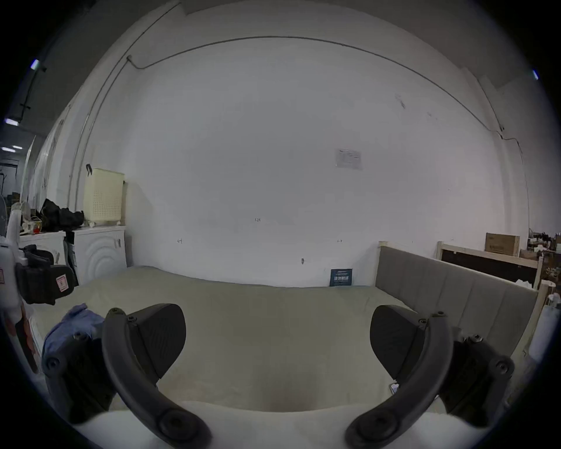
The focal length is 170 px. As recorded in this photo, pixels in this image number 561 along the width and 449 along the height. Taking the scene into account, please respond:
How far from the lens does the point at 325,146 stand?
1158 mm

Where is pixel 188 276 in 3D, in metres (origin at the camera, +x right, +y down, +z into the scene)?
(-0.743, 0.414, 1.171)

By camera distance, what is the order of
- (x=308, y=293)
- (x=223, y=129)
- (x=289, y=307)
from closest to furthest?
(x=289, y=307) < (x=308, y=293) < (x=223, y=129)

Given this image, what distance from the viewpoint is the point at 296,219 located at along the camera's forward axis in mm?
1171

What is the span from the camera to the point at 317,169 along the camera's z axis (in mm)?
1163

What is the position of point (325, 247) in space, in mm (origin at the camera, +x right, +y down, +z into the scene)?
(331, 165, 1178)

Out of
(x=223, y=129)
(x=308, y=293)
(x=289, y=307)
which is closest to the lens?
(x=289, y=307)

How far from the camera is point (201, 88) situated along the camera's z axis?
3.638 feet

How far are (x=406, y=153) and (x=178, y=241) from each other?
2.141 meters

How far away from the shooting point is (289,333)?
59.1 centimetres

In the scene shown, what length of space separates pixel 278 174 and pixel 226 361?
3.671 feet

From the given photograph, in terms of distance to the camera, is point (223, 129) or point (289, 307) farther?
point (223, 129)

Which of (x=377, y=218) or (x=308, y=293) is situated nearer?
(x=308, y=293)

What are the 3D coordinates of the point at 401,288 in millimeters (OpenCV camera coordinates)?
(705, 368, 754)

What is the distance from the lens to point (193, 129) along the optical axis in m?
1.135

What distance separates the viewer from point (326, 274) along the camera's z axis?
3.876ft

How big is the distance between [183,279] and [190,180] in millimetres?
755

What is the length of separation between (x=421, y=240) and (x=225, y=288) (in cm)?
171.8

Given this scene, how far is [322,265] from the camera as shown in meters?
1.180

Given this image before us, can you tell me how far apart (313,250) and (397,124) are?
4.789 ft

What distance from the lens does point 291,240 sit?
117.3 centimetres

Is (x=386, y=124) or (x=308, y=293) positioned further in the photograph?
(x=386, y=124)

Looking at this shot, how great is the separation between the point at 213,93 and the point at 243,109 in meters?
0.394
